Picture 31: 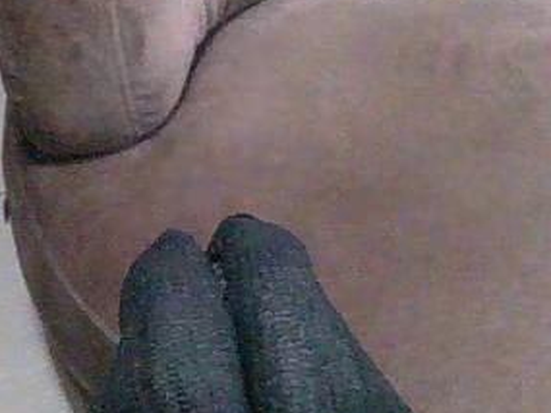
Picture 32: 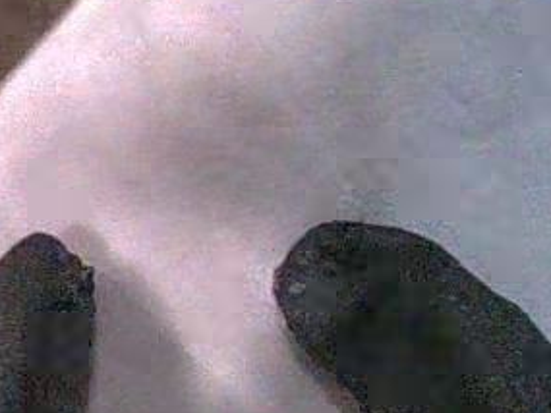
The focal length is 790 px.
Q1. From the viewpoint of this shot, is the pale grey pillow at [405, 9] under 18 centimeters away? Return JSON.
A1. {"answer": true}

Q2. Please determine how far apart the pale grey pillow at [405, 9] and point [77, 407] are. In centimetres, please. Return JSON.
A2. {"answer_cm": 7.3}

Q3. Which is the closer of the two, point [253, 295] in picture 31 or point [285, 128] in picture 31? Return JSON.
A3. {"answer": "point [253, 295] in picture 31"}

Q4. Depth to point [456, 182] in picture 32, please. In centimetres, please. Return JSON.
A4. {"answer_cm": 11.4}

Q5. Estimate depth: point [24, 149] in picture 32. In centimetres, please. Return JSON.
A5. {"answer_cm": 11.6}

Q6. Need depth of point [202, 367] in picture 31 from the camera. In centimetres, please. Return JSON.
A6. {"answer_cm": 6.6}

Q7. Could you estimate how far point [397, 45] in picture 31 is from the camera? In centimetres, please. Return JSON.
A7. {"answer_cm": 71.5}

